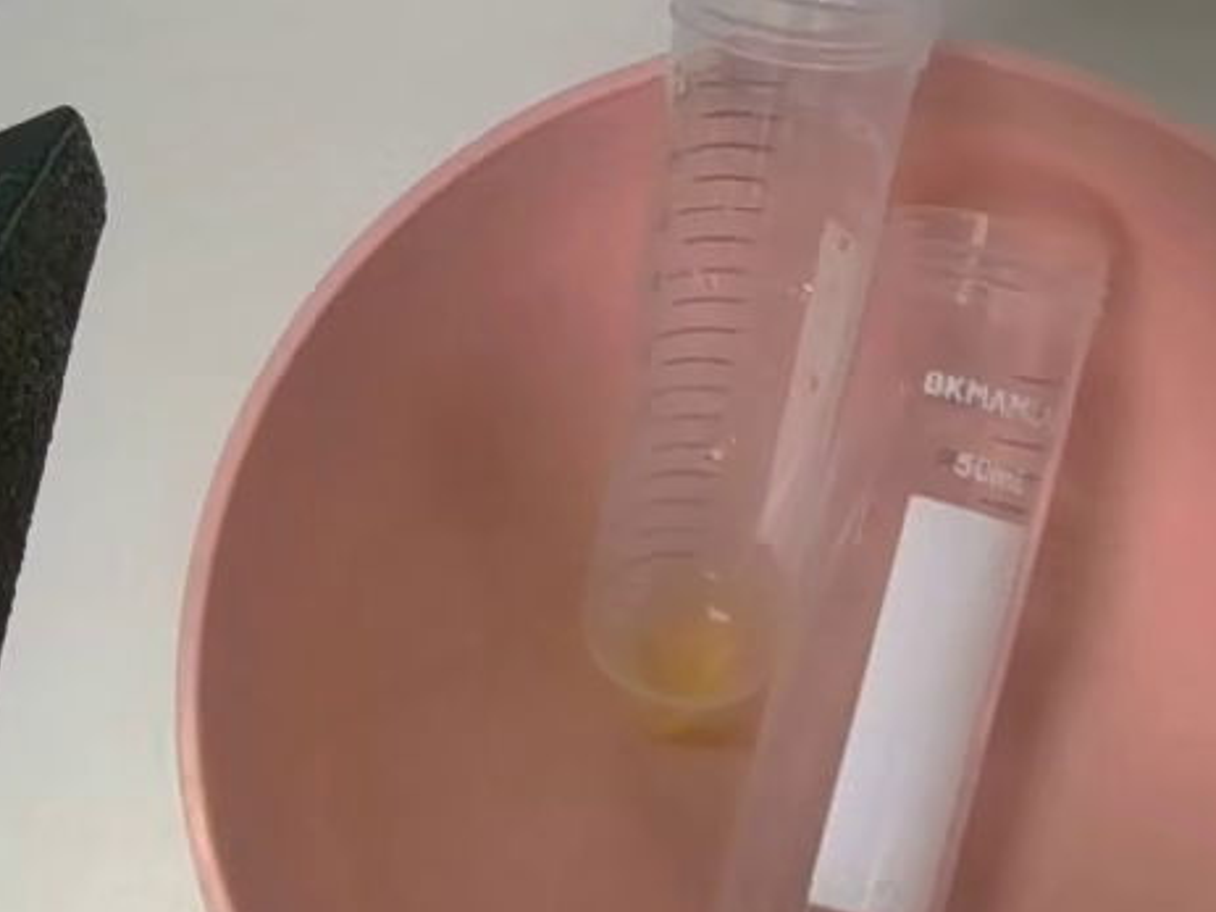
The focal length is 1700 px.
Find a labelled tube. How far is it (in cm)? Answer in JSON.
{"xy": [902, 674], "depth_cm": 21.0}
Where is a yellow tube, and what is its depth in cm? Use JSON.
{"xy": [741, 332], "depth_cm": 24.6}
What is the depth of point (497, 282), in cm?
23.1
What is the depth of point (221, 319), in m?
0.296
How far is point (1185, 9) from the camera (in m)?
0.304
